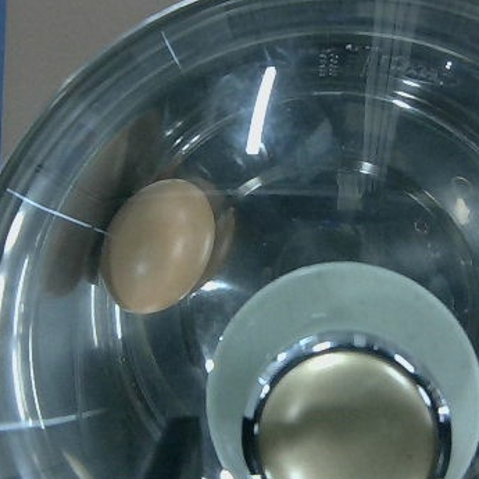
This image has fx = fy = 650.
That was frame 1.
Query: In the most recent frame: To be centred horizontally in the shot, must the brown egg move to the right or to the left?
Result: right
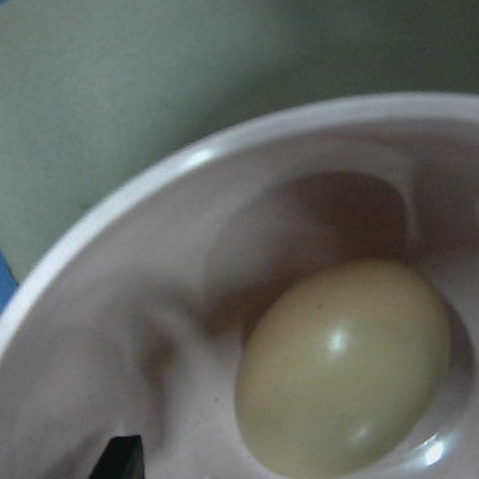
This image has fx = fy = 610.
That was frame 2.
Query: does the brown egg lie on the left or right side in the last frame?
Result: right
